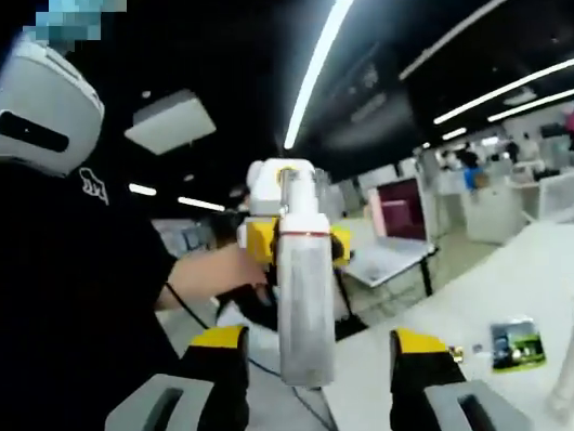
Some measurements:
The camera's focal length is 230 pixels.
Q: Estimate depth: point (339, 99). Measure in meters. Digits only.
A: 0.793
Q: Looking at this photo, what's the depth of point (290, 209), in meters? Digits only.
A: 0.121
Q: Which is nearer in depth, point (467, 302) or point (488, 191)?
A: point (467, 302)
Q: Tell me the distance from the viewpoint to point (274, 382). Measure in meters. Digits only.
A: 0.456
